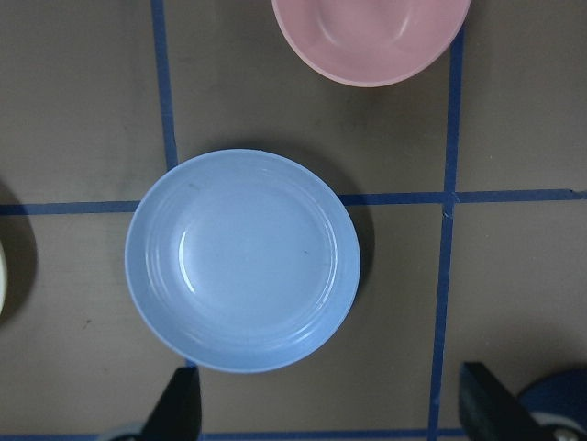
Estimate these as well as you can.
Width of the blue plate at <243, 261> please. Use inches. That'd be about 7.9in.
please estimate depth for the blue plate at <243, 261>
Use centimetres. Looks like 38.5cm.
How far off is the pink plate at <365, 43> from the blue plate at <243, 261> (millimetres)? approx 211mm
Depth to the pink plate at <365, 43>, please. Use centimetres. Estimated at 33.5cm.
